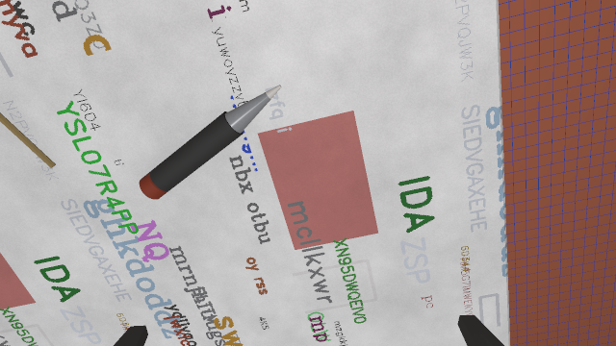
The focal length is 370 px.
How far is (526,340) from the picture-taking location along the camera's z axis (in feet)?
4.658

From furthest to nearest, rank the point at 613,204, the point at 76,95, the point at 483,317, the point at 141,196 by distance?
the point at 613,204 > the point at 483,317 > the point at 141,196 > the point at 76,95

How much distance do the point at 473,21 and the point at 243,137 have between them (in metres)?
0.136

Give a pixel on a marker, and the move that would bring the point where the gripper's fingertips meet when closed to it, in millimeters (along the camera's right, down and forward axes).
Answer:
[202,146], offset (-56, -64, 80)

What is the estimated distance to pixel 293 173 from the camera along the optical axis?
225 mm

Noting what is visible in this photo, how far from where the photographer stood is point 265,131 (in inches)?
8.42

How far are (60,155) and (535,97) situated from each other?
1.145 m

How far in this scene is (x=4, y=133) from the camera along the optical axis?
21.5 centimetres

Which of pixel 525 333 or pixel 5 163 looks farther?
pixel 525 333

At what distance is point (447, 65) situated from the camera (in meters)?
0.198

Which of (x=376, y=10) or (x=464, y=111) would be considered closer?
(x=376, y=10)

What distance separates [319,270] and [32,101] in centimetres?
19.9

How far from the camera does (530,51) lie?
3.232 feet

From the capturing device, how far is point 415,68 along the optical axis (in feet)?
0.653

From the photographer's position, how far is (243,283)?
260 mm

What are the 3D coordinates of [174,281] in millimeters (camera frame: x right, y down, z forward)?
(-93, 75, 259)

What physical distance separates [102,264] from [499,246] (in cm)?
26.6

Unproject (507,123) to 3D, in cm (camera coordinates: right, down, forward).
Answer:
(57.1, -14.2, 106.7)
